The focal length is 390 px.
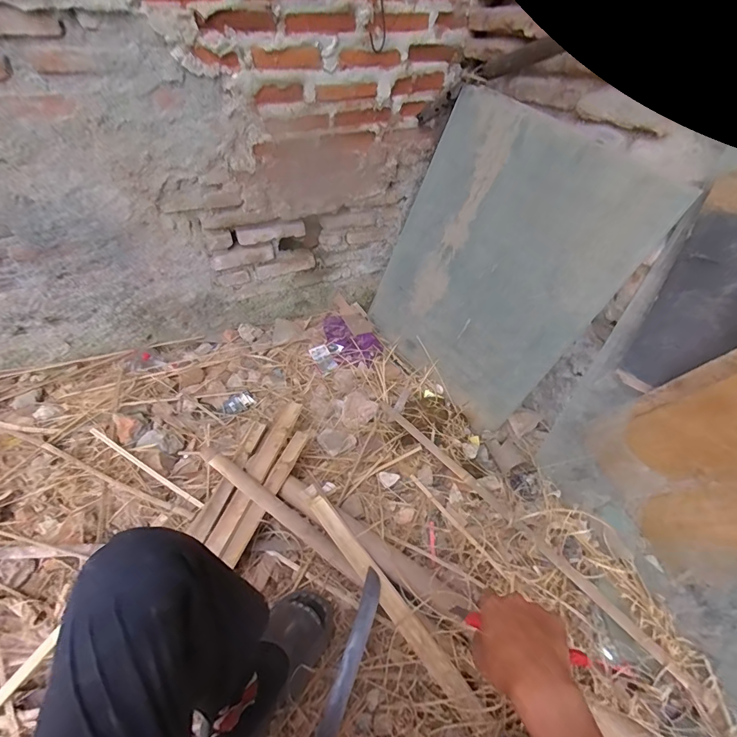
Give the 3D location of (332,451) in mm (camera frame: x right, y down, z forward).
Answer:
(-100, 230, 1084)

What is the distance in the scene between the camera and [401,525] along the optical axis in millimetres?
969

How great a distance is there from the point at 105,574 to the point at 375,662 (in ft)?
1.942

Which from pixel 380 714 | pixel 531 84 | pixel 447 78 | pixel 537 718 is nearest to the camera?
pixel 537 718

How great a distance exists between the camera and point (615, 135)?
2.674 feet

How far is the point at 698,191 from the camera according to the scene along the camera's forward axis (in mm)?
708

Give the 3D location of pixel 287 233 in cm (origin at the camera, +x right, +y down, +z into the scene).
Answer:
(-26.7, -44.6, 129.6)

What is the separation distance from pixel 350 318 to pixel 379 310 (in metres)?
0.116

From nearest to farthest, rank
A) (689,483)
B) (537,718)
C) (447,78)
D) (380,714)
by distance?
(537,718), (380,714), (689,483), (447,78)

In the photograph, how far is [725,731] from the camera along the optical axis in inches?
26.75

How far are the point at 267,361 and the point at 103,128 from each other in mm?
730

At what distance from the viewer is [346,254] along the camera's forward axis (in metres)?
1.416

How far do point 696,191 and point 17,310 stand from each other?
161.9cm

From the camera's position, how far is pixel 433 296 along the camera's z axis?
48.24 inches

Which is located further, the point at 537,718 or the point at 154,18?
the point at 154,18

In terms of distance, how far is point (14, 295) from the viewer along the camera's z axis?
1057 mm

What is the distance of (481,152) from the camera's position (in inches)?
40.23

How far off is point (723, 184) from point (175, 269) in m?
1.300

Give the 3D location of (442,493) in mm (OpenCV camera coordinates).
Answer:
(193, 326, 1021)

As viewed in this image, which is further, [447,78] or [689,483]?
[447,78]

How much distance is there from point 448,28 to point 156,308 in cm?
116.1

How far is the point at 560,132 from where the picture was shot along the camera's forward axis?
0.876 metres

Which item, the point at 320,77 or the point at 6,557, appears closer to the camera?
the point at 6,557
